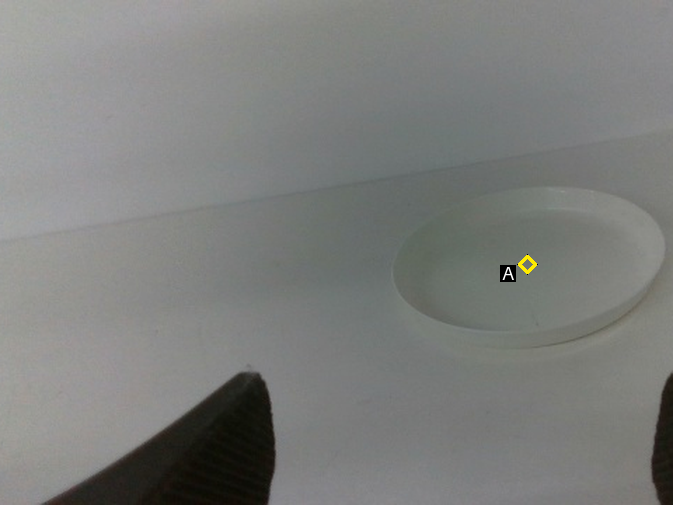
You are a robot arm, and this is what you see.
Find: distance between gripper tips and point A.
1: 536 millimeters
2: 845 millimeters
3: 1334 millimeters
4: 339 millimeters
4

